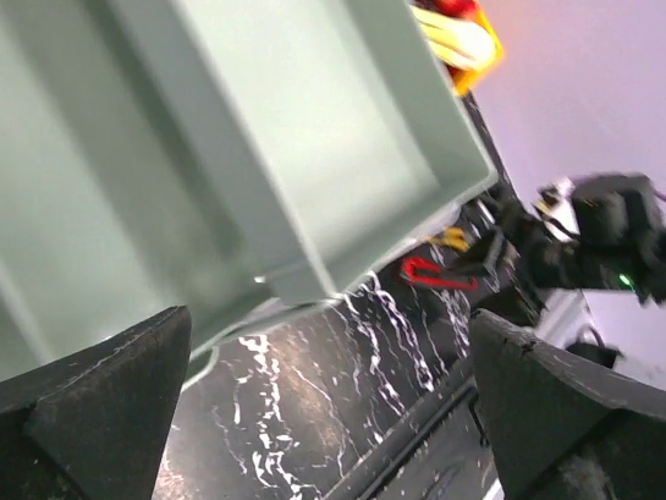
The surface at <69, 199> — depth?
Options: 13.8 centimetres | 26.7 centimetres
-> 26.7 centimetres
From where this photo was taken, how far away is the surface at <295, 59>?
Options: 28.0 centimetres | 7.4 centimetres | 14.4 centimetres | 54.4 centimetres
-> 28.0 centimetres
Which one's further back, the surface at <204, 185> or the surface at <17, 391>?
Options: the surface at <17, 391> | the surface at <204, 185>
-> the surface at <204, 185>
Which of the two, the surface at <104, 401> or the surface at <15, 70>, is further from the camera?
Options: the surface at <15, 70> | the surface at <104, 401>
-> the surface at <15, 70>
